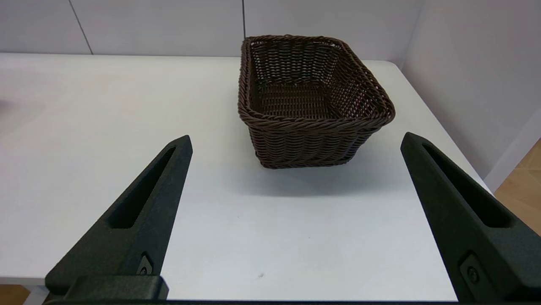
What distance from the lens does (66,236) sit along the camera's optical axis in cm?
30.4

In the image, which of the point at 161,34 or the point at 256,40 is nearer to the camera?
the point at 256,40

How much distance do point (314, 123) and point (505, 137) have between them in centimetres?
29.4

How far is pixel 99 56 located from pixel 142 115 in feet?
1.202

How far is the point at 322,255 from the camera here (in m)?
0.288

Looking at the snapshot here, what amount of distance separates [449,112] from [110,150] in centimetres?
60.0

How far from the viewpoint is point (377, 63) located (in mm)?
695

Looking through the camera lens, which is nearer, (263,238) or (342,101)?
(263,238)

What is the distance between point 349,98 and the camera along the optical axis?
1.471 feet

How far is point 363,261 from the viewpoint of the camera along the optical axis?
28.2cm

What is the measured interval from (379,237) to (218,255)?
0.587ft

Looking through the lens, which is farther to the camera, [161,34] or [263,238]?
[161,34]

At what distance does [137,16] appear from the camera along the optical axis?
0.653 meters

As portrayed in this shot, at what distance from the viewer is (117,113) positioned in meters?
0.500

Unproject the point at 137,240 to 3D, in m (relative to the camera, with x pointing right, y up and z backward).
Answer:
(-0.036, -0.024, -0.074)

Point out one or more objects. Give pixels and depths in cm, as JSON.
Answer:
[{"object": "dark brown basket", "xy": [310, 99], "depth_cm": 53.5}]

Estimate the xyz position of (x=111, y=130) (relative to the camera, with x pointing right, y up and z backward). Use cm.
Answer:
(-27.1, 4.0, -46.1)

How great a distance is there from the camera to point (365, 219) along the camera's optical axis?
0.323 metres
